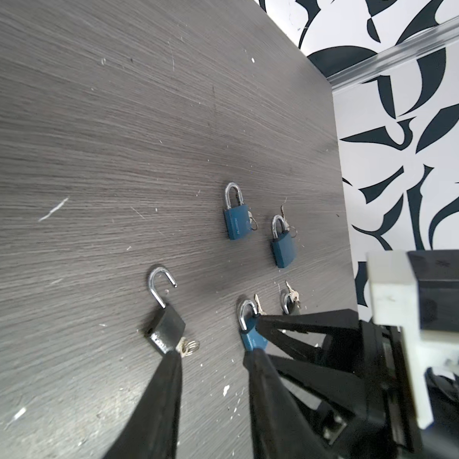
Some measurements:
remaining TCP advance to the larger blue padlock near (235, 215)? (Unit: centimeters)
21.4 cm.

how much left or right till im lined up with the larger blue padlock near (235, 215)
(Unit: centimeters)
Right: 3.1 cm.

